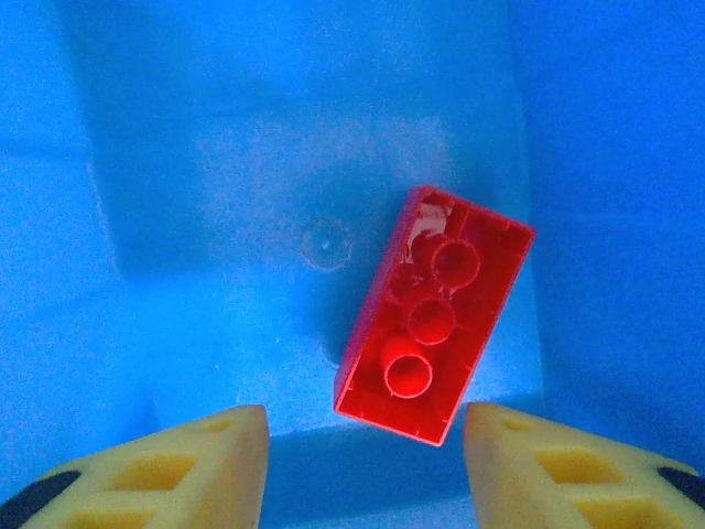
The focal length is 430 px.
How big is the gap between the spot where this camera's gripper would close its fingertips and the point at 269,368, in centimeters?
5.4

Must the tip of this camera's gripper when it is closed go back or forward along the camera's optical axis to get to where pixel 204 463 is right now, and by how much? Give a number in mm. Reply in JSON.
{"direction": "back", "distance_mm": 27}

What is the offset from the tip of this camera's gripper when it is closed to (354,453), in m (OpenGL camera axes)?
(-0.003, -0.028, -0.052)

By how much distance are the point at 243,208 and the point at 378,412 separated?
0.233ft

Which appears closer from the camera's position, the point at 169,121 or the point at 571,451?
the point at 571,451

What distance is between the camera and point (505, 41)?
12.5 cm

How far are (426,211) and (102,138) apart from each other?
0.096 meters

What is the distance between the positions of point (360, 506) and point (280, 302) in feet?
0.251

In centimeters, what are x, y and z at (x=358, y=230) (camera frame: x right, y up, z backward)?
(0.0, 1.0, -13.2)

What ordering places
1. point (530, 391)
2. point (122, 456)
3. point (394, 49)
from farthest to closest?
point (530, 391)
point (394, 49)
point (122, 456)

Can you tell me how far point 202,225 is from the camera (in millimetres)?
130

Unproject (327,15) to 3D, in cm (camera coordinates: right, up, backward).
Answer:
(-0.9, 7.1, -12.2)

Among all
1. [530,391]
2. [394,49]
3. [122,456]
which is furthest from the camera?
[530,391]

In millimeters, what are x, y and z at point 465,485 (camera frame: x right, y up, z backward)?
(37, -76, -149)

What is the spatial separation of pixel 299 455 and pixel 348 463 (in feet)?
0.056

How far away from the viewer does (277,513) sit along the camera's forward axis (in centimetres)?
14.7

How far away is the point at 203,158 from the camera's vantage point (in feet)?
0.416

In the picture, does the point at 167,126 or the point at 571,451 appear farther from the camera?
the point at 167,126

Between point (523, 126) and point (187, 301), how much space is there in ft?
0.379

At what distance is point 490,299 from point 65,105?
127 mm

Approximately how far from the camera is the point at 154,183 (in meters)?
0.127

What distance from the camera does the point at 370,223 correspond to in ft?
0.433

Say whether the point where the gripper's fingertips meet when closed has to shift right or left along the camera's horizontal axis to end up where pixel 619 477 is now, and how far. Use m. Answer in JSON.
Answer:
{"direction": "right", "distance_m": 0.037}

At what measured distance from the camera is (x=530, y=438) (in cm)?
7.2

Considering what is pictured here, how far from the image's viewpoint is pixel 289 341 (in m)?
0.137

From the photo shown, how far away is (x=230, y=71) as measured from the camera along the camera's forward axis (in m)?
0.123
